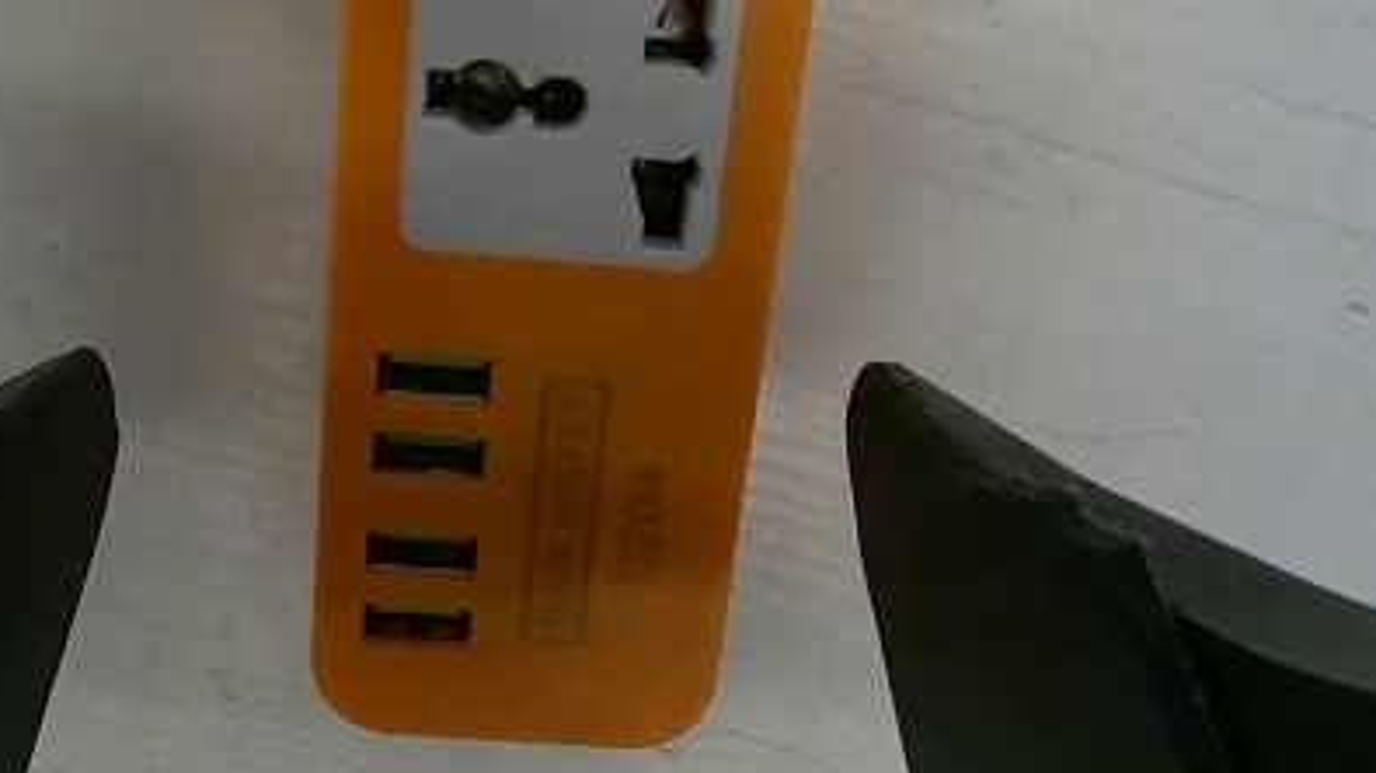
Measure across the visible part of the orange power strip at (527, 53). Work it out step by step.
Real span ≈ 4.7 cm
Edges: (346, 42), (802, 70)
Span in pixels = √((802 − 346)² + (70 − 42)²) = 457 px
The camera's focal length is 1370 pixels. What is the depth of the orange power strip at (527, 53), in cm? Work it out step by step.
Depth = focal length × real span / span in pixels = 1370 × 4.7 / 457 = 14.1 cm
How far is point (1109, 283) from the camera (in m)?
0.182
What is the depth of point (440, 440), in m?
0.152
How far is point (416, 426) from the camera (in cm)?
15.2
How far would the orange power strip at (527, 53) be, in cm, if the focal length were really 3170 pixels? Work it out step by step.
Depth = focal length × real span / span in pixels = 3170 × 4.7 / 457 = 32.6 cm
